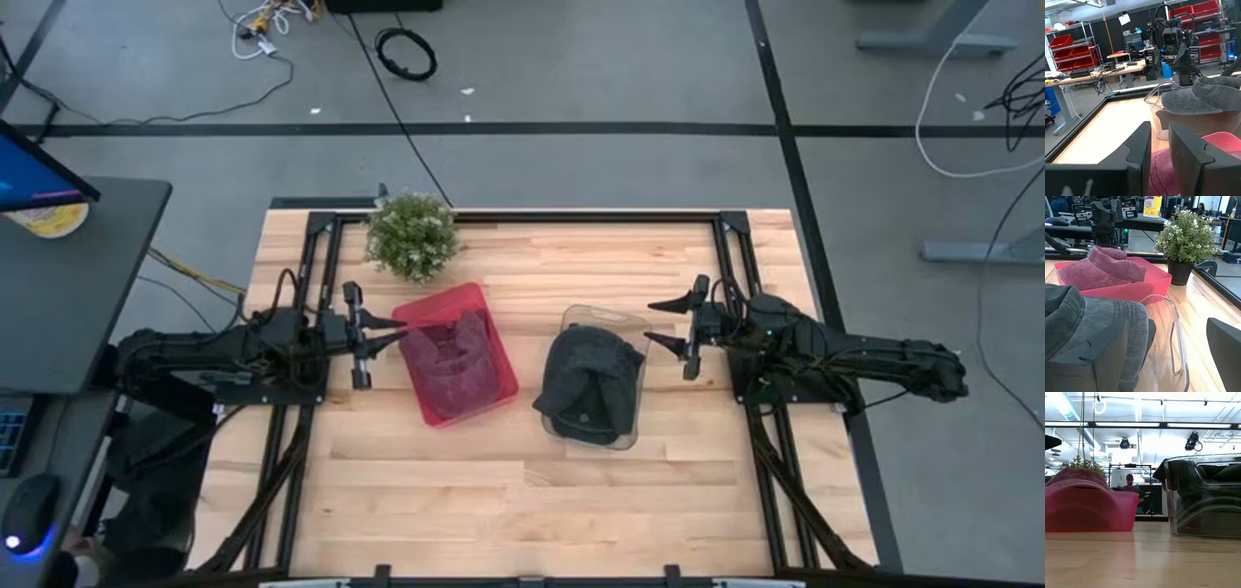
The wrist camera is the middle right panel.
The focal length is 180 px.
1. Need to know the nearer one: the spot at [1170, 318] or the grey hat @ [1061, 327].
the grey hat @ [1061, 327]
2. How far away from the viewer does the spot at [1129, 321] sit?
208 millimetres
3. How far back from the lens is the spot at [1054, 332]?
172 millimetres
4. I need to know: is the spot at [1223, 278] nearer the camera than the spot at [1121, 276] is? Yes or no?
no
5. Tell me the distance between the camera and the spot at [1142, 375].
265 millimetres
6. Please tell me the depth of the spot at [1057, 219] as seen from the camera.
1053 millimetres
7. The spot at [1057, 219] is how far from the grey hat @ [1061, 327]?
1076 millimetres
